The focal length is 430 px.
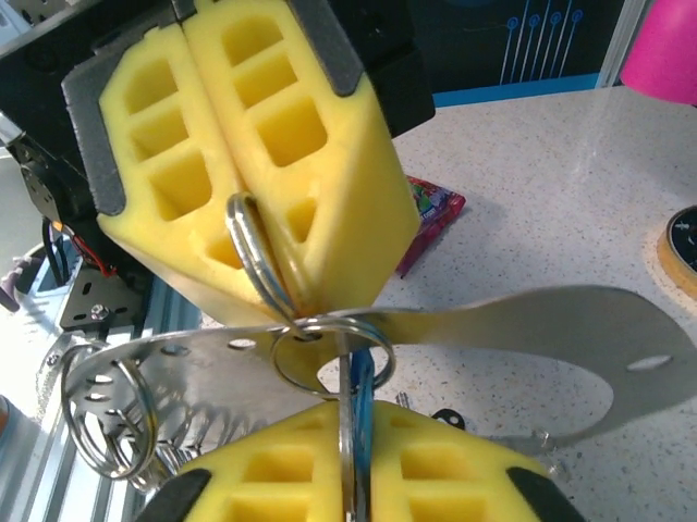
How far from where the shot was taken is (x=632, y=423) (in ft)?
0.947

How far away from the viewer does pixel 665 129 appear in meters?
0.582

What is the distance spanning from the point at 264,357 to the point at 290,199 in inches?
1.14

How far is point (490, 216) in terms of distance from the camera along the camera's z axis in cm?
45.8

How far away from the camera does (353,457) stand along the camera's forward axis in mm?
67

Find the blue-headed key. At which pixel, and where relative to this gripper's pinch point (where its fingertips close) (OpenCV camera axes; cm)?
(365, 409), offset (0.1, -1.0, -2.0)

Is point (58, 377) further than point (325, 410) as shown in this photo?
Yes

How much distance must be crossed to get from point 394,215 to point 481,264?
0.352 m

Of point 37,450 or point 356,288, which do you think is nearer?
point 356,288

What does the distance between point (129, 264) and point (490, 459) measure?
0.406 meters

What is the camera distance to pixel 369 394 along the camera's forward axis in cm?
7.5

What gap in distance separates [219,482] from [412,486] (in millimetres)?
28

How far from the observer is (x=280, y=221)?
6.3 cm

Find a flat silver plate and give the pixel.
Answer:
[523,332]

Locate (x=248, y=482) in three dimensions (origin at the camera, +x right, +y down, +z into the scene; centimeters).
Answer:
(-1.5, 3.2, 6.2)

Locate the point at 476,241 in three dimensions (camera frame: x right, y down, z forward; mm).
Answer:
(127, -24, 430)

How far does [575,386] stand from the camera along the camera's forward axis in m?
0.311

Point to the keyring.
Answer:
(253,244)

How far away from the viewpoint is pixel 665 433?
11.18 inches
